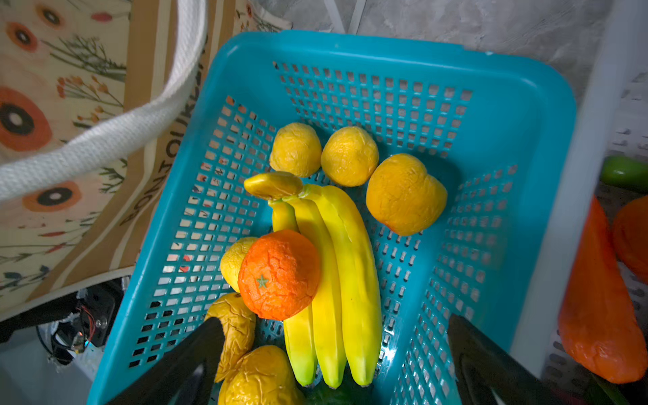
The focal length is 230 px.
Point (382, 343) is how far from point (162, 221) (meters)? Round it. 0.23 meters
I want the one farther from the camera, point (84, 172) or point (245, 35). point (245, 35)
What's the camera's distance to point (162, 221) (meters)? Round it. 0.20 meters
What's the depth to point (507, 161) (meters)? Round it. 0.15 meters
